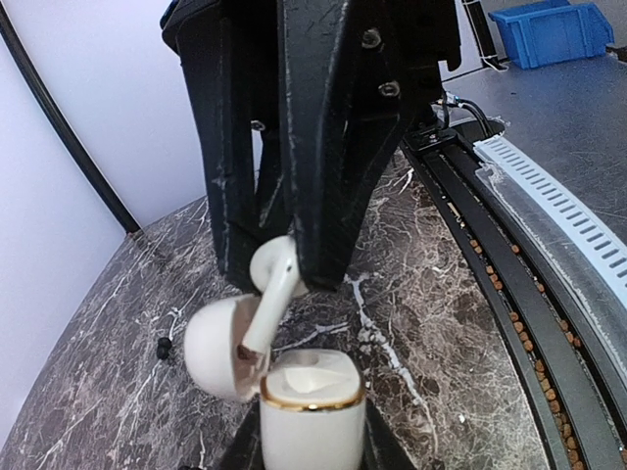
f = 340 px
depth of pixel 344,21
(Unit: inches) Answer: 2.5 inches.
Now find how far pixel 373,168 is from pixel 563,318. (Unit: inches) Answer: 7.7 inches.
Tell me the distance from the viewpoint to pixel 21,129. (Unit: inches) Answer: 23.1 inches.
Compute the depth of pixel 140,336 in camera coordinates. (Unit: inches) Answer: 15.7 inches.
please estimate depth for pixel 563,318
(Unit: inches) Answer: 7.1 inches.
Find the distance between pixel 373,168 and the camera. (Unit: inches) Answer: 3.6 inches.
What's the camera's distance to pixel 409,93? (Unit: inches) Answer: 4.0 inches.
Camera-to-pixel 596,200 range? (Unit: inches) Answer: 8.7 inches.
